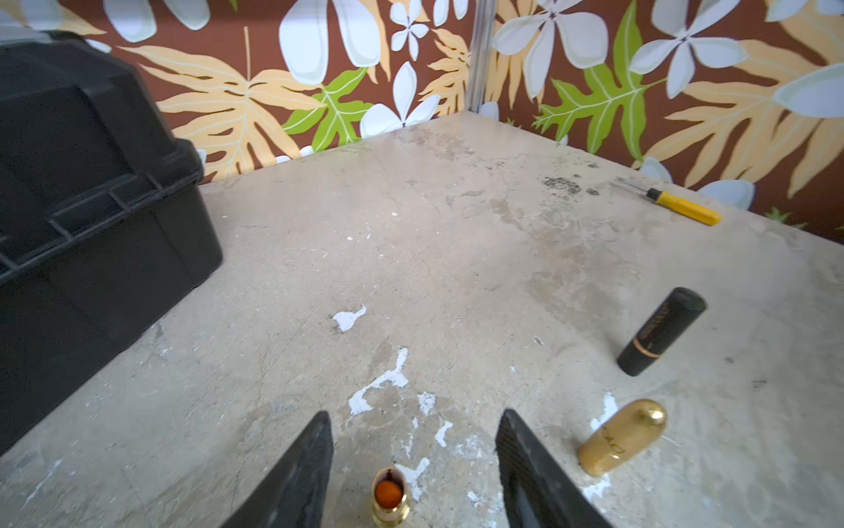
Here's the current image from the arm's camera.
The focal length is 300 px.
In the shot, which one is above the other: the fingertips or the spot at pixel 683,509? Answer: the fingertips
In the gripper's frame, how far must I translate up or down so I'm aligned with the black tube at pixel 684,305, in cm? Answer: down: 2.3 cm
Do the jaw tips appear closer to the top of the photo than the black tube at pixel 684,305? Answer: no
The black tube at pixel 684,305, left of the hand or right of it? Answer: right
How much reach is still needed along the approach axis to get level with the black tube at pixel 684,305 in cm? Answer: 9.6 cm
